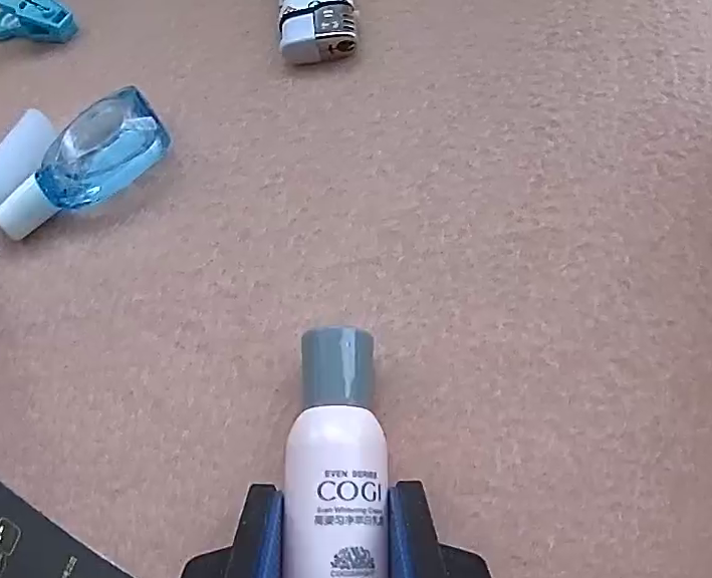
Input: Identify whichever of the spot at (396, 461) and the smooth pale-pink cylindrical bottle at (338, 550) lies farther from the camera.
Options: the smooth pale-pink cylindrical bottle at (338, 550) | the spot at (396, 461)
Output: the spot at (396, 461)
Input: Work out how far the tabletop at (531, 168) is from the smooth pale-pink cylindrical bottle at (338, 550).
Options: 19.9cm | 2.8cm | 5.4cm | 10.4cm
Output: 10.4cm
Input: The loose white cap at (13, 156) or the turquoise plastic clip at (17, 12), farther from camera?
Options: the loose white cap | the turquoise plastic clip
Output: the turquoise plastic clip
Input: What is the true 3D distance from the loose white cap at (13, 156) to the spot at (109, 281)?
Options: 2.9cm | 5.2cm
Output: 5.2cm
